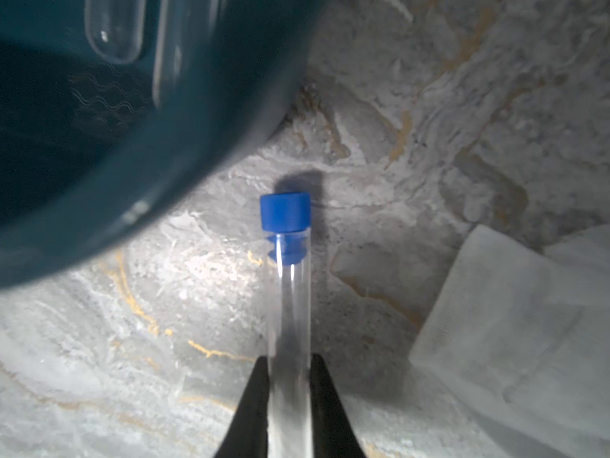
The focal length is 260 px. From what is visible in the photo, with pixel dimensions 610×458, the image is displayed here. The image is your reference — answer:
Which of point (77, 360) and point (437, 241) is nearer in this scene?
point (437, 241)

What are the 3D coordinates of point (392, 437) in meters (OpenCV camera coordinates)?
(0.032, 0.073, 0.100)

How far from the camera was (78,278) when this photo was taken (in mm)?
98

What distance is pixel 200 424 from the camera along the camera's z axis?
0.106 meters

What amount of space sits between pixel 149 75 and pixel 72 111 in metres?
0.029

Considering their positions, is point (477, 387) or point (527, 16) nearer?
point (527, 16)

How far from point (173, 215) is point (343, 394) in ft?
0.284

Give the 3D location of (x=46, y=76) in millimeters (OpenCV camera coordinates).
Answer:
(-85, -47, 81)

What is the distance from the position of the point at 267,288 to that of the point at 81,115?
0.081 metres

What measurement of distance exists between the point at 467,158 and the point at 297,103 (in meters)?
0.053

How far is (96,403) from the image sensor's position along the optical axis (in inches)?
4.27

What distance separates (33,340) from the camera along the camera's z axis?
0.105 meters

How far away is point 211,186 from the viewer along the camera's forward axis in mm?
87

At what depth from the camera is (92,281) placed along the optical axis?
97 millimetres

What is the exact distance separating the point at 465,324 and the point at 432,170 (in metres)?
0.049

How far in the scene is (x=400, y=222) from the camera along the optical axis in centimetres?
8.5

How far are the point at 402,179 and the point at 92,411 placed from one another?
5.99 inches

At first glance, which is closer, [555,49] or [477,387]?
[555,49]

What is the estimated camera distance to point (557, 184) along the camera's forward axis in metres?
0.079

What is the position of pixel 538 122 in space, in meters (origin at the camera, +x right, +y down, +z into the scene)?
(0.066, -0.028, 0.076)

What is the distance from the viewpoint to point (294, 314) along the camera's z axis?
0.300 feet
